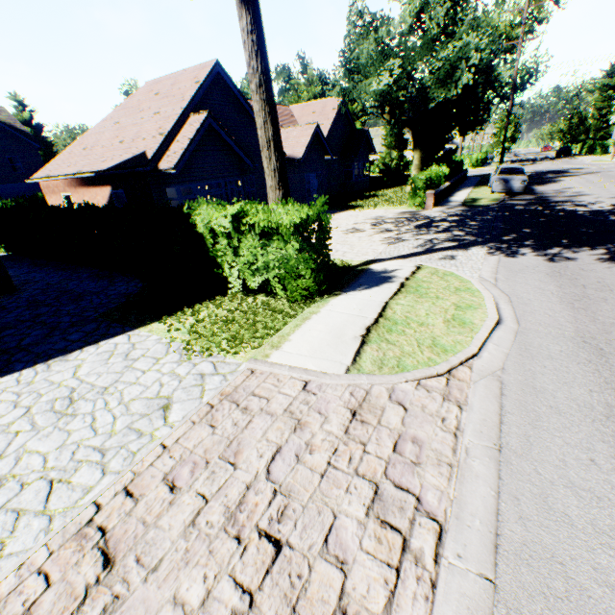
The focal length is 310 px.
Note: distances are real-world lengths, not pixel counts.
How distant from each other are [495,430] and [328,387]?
6.93ft

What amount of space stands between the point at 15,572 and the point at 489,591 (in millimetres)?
3965

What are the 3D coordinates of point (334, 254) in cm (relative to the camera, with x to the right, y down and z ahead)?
(97, -190, 1094)

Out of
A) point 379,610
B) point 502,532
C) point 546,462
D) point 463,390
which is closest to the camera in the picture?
point 379,610

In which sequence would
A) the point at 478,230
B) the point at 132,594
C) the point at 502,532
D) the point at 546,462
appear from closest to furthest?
the point at 132,594
the point at 502,532
the point at 546,462
the point at 478,230

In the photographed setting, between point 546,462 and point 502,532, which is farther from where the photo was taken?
point 546,462

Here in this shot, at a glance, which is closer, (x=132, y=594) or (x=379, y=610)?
(x=379, y=610)

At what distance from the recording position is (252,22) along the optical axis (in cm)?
608

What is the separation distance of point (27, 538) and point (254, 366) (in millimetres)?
3078

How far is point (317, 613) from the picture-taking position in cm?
227

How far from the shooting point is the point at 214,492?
3.18 meters

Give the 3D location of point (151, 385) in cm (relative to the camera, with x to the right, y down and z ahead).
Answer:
(-252, 126, 496)

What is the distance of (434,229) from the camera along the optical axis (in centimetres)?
1291

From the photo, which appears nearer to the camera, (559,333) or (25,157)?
(559,333)

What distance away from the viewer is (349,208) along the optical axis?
20.6 meters

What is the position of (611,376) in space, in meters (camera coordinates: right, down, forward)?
(4.22, 0.95, 4.27)

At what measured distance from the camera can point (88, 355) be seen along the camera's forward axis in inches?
237

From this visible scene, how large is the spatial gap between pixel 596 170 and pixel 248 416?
1579 inches

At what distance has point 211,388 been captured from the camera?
4.77 m

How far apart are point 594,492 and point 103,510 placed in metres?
4.81

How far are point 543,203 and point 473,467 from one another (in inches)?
726

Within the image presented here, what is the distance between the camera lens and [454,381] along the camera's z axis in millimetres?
4445

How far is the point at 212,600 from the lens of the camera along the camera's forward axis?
93.1 inches
